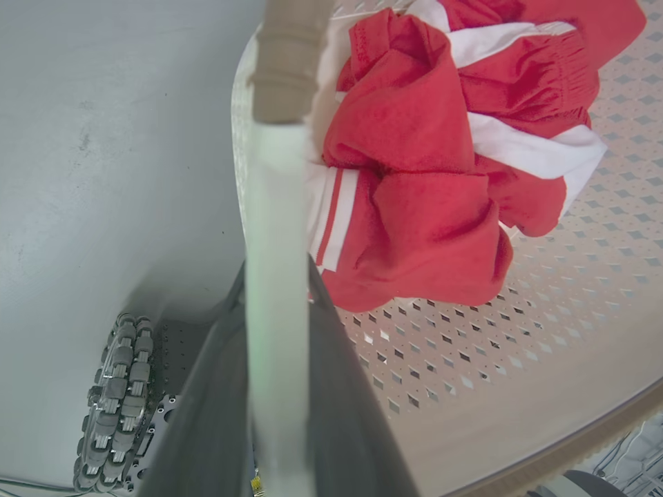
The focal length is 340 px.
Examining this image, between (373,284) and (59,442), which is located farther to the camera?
(59,442)

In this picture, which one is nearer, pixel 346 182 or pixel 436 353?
pixel 346 182

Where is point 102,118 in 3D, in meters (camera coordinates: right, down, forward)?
(-0.249, -0.143, 0.334)

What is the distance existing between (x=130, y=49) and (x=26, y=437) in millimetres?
559

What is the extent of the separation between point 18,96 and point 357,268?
38.2 centimetres

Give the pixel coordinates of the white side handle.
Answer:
[275,206]

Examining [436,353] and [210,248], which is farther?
[210,248]

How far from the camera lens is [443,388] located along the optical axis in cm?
23.5

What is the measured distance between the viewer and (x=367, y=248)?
0.666ft

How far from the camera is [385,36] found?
19.3cm

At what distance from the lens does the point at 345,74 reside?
207 millimetres

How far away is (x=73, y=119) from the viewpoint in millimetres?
322

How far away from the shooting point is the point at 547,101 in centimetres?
20.7

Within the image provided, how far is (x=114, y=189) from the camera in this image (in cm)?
36.8

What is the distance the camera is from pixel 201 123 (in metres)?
0.38

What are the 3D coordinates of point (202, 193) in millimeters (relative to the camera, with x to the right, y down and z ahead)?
(-164, -70, 414)

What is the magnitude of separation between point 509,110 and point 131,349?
40.7cm

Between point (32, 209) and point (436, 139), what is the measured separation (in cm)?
42.1
